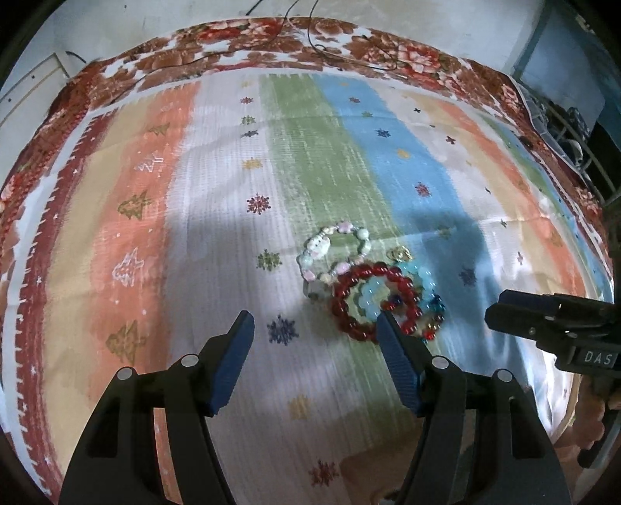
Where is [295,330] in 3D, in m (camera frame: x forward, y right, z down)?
(0.169, -0.014, 0.054)

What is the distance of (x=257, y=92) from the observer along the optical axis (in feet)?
1.07

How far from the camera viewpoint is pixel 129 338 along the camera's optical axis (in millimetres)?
138

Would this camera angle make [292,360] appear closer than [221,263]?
Yes

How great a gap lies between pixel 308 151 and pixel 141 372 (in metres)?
0.28

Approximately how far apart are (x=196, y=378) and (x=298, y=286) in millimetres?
123

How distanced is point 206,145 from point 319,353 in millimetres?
259

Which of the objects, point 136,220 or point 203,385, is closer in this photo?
point 203,385

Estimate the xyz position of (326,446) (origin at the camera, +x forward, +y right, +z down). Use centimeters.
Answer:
(12.9, 0.8, 13.4)

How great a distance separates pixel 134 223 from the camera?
184 mm

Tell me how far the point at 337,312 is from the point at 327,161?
17.1 cm

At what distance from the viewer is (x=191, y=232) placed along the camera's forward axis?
0.19m

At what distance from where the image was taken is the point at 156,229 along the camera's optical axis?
0.607 ft

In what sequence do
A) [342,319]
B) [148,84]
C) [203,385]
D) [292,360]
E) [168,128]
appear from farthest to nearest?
[148,84] > [168,128] > [342,319] > [292,360] > [203,385]

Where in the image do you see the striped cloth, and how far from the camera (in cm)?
(217, 241), 19.1 cm

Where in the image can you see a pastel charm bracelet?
(330,248)

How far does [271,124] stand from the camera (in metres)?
0.28

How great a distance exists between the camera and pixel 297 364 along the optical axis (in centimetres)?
15.7

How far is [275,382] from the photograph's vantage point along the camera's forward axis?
14.8cm
